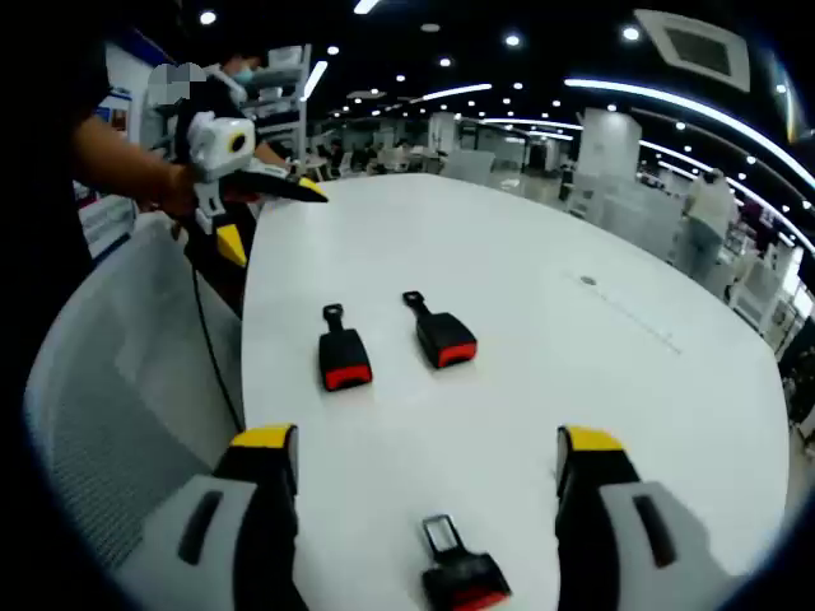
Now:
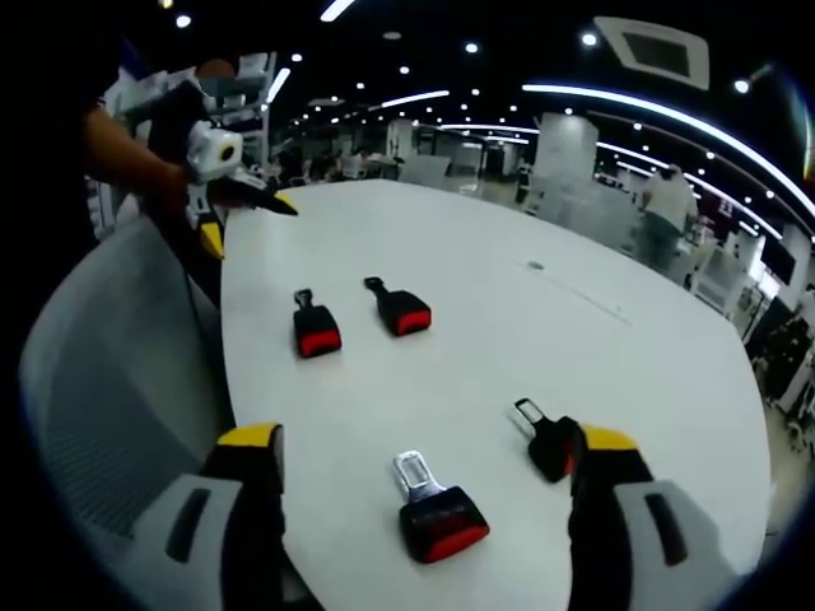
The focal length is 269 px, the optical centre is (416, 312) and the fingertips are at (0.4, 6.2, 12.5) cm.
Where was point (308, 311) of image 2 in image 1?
[337, 334]
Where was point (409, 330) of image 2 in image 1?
[451, 362]
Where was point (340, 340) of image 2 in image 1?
[371, 373]
